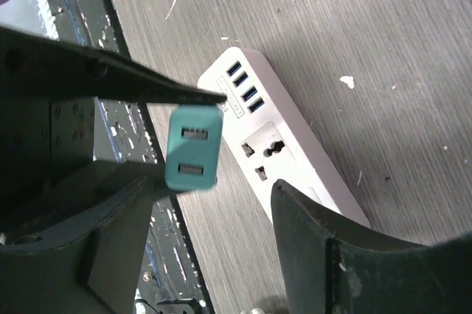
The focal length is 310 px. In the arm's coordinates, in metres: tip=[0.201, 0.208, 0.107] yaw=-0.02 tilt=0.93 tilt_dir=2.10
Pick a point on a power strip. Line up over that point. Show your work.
Power strip: pixel (275, 146)
Where the gripper would land: (209, 185)
Gap right in the picture ≈ 0.000 m
Gap up in the picture ≈ 0.012 m
Picture right, in the arm's axes = (cos(yaw), sin(yaw)) = (cos(-0.02), sin(-0.02)) = (1.000, -0.020)
Picture up, in the arm's axes = (-sin(yaw), cos(yaw)) = (0.020, 1.000)
Move = gap right × picture right + gap up × picture up = 0.000 × (1.000, -0.020) + 0.012 × (0.020, 1.000) = (0.000, 0.012) m
New position = tip + move = (0.201, 0.208) + (0.000, 0.012) = (0.201, 0.220) m
Distance to move = √(0.000² + 0.012²) = 0.012 m
Lined up before moving (within 0.02 m)? 0.012 < 0.02, so yes
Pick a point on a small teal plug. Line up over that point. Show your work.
Small teal plug: pixel (196, 120)
Where the gripper would land: (209, 185)
Gap right in the picture ≈ -0.005 m
Gap up in the picture ≈ 0.032 m
Picture right, in the arm's axes = (cos(yaw), sin(yaw)) = (cos(-0.02), sin(-0.02)) = (1.000, -0.020)
Picture up, in the arm's axes = (-sin(yaw), cos(yaw)) = (0.020, 1.000)
Move = gap right × picture right + gap up × picture up = -0.005 × (1.000, -0.020) + 0.032 × (0.020, 1.000) = (-0.004, 0.032) m
New position = tip + move = (0.201, 0.208) + (-0.004, 0.032) = (0.197, 0.240) m
Distance to move = √((-0.004)² + 0.032²) = 0.032 m
Lined up before moving (within 0.02 m)? 0.032 ≥ 0.02, so no
